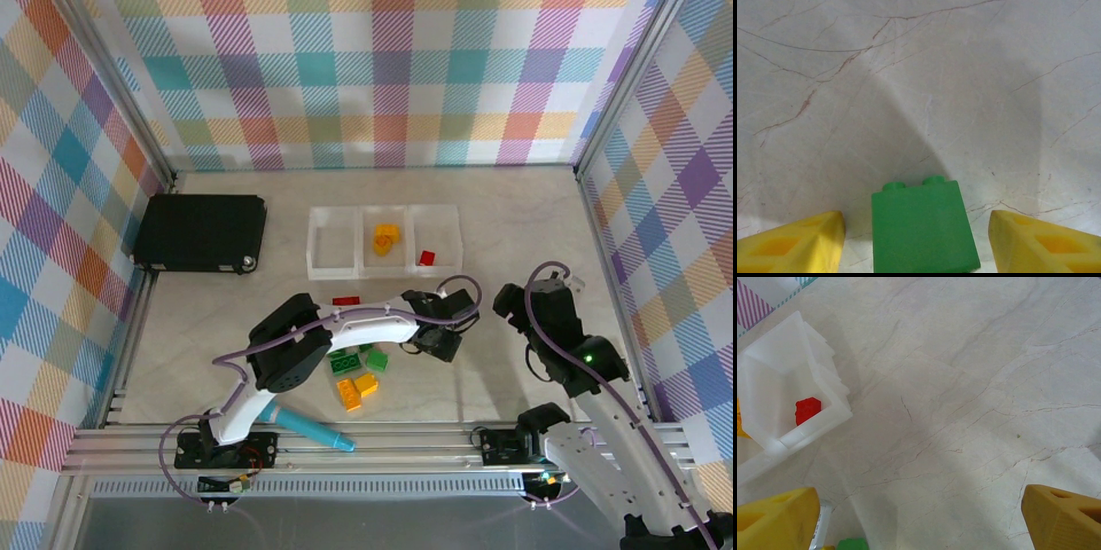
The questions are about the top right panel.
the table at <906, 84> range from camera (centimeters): 8.8
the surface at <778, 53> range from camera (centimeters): 8.3
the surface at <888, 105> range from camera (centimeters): 8.9
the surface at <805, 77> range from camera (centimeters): 8.5
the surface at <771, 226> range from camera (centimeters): 9.2
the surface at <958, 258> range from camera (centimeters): 6.7
